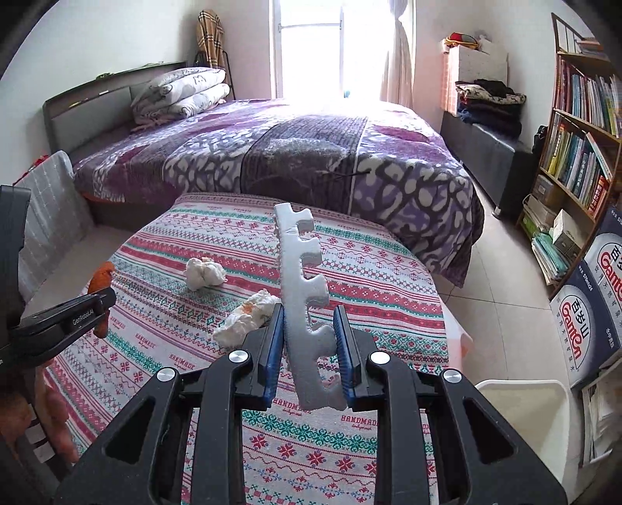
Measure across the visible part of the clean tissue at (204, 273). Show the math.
True size ≈ 4.0 cm
Endpoints: (201, 258), (208, 287)
Apparent size = sqrt((208 - 201)^2 + (287 - 258)^2) = 30 px
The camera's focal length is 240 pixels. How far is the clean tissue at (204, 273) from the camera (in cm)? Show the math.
Distance = focal length * true size / apparent size = 240 * 4.0 / 30 = 32.0 cm
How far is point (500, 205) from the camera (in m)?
0.90
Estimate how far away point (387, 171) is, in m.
0.45
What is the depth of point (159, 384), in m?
0.06
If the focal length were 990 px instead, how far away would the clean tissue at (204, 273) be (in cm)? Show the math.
Distance = focal length * true size / apparent size = 990 * 4.0 / 30 = 132.0 cm
